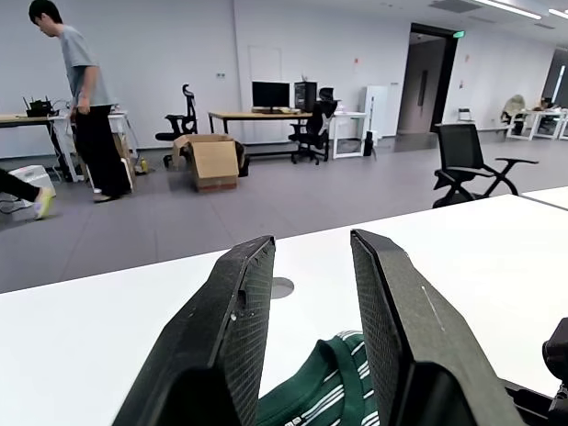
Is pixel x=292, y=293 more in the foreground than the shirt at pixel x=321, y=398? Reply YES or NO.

NO

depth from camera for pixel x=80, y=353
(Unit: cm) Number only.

31.5

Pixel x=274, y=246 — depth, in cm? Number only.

10.4

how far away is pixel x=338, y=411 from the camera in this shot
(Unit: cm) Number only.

23.4

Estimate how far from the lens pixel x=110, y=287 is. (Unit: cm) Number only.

42.3

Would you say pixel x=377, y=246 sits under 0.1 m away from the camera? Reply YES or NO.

YES

